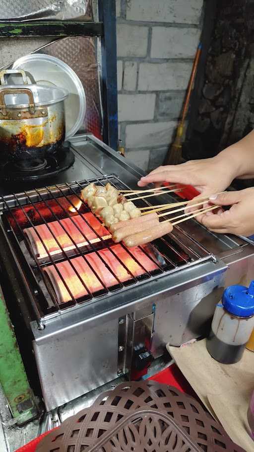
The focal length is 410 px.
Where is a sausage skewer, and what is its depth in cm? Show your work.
Location: (159, 229)
Edges: (125, 244), (217, 205)
Span in pixels = sqrt((217 - 125)**2 + (244 - 205)**2) = 100 px
True span ~ 17.8 cm
Distance from the camera = focal length * true span / span in pixels = 410 * 17.8 / 100 = 73.0 cm
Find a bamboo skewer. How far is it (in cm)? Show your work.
Location: (171, 204)
Edges: (140, 209), (223, 191)
Span in pixels = sqrt((223 - 140)**2 + (209 - 191)**2) = 85 px
True span ~ 17.0 cm
Distance from the camera = focal length * true span / span in pixels = 410 * 17.0 / 85 = 82.0 cm
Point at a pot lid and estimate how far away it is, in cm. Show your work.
Location: (58, 79)
Edges: (32, 54), (83, 122)
Span in pixels = sqrt((83 - 32)**2 + (122 - 54)**2) = 85 px
True span ~ 23.2 cm
Distance from the camera = focal length * true span / span in pixels = 410 * 23.2 / 85 = 111.9 cm
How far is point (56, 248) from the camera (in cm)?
74.9
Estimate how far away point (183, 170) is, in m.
0.878
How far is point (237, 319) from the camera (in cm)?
68.6
